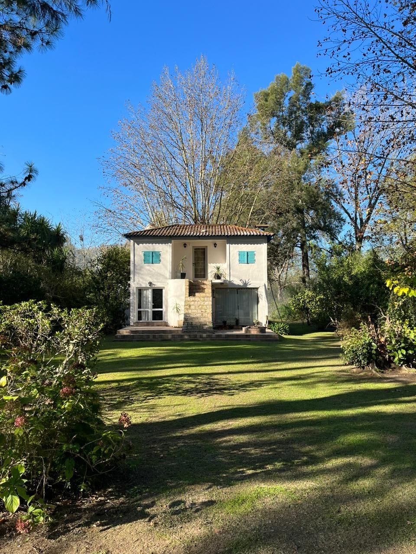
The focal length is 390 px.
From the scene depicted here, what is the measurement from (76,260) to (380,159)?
25423 millimetres

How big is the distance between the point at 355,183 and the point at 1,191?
9.57m

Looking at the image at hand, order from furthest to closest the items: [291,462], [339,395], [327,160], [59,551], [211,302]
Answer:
[211,302] → [327,160] → [339,395] → [291,462] → [59,551]

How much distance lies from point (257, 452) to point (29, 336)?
290cm

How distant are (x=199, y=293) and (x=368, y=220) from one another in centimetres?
900

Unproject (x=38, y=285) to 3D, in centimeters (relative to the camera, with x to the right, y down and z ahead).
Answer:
(-847, 40, 1975)

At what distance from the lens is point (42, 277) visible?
20.3 metres

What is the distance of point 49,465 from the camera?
287 cm

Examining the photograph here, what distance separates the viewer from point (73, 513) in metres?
2.97

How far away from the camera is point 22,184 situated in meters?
10.1

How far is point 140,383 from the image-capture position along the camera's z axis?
27.2 feet

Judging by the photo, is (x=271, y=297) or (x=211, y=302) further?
(x=271, y=297)

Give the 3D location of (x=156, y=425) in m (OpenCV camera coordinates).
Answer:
(-0.69, 2.00, 5.31)

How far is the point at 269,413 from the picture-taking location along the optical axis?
5871mm

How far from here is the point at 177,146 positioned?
28016 millimetres

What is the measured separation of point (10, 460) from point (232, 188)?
27.3 m

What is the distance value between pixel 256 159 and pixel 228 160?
2.07m

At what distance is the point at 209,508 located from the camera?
301 centimetres

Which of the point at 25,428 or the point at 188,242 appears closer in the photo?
the point at 25,428

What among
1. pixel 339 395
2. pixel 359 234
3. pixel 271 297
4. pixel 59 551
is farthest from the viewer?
pixel 271 297

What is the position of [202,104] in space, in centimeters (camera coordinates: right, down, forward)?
(-38, -1201, 2738)

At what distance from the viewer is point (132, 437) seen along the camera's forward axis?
4746 mm

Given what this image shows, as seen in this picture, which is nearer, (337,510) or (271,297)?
(337,510)
